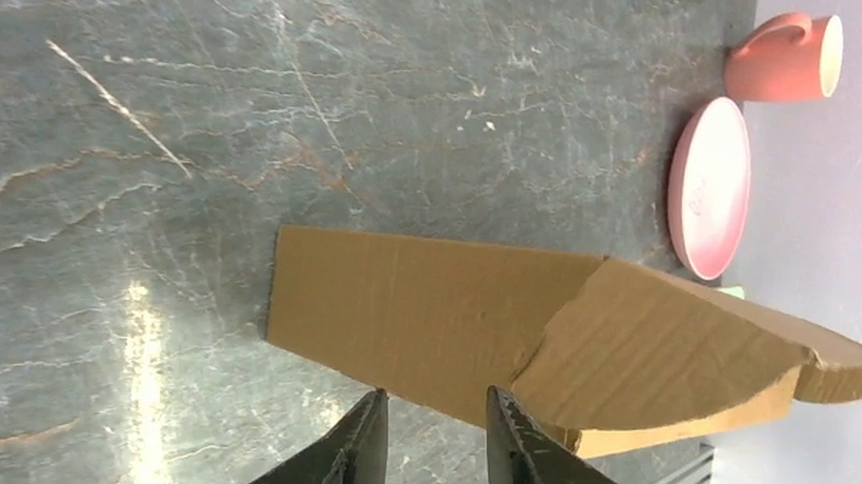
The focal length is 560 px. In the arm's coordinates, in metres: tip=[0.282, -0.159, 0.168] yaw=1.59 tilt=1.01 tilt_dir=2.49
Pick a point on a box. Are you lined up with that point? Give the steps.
Box: at (622, 354)
Going straight down, the gripper lands at: (199, 327)
Gap right in the picture ≈ 0.030 m
Gap up in the picture ≈ 0.011 m, after correcting for the viewing angle (in raw pixels, the point is below the landing spot)
Picture right, in the arm's axes = (cos(yaw), sin(yaw)) = (cos(1.59), sin(1.59)) = (-0.019, 1.000)
Picture up, in the arm's axes = (-sin(yaw), cos(yaw)) = (-1.000, -0.019)
Move = gap right * picture right + gap up * picture up = 0.030 * (-0.019, 1.000) + 0.011 * (-1.000, -0.019) = (-0.012, 0.030) m
Target = tip + move = (0.282, -0.159) + (-0.012, 0.030) = (0.270, -0.129) m
Distance to move = sqrt((-0.012)^2 + 0.030^2) = 0.032 m
Lined up (within 0.02 m)? 0.032 >= 0.02, so no
